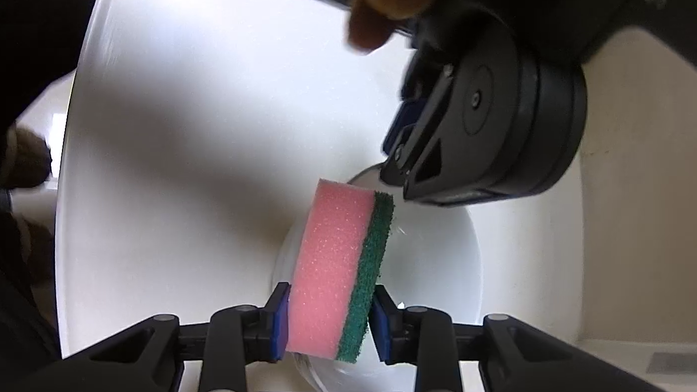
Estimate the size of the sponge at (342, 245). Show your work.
Actual span ≈ 6.5 cm
Endpoints: (316, 355), (357, 186)
Span in the image = √((357 - 316)² + (355 - 186)²) = 174 px
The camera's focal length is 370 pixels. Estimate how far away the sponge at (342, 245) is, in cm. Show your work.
Depth = focal length · actual span / span in the image = 370 · 6.5 / 174 = 13.8 cm
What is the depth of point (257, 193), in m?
0.246
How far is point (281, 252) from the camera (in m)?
0.251
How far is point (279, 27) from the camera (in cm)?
26.2
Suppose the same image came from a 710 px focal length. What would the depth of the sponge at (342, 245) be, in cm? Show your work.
Depth = focal length · actual span / span in the image = 710 · 6.5 / 174 = 26.5 cm
